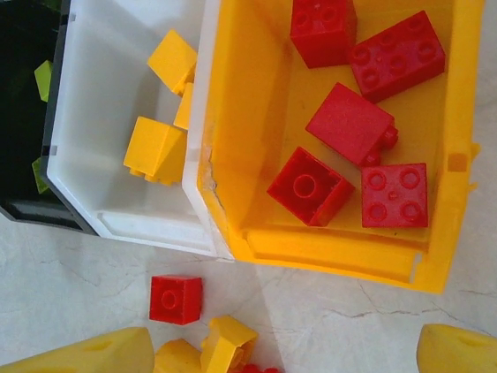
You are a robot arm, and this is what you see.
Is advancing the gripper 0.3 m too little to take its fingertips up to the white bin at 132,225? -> No.
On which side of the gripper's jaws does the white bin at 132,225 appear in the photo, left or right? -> Left.
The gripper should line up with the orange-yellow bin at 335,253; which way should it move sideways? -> Right.
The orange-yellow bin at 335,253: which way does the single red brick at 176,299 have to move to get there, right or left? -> Right.
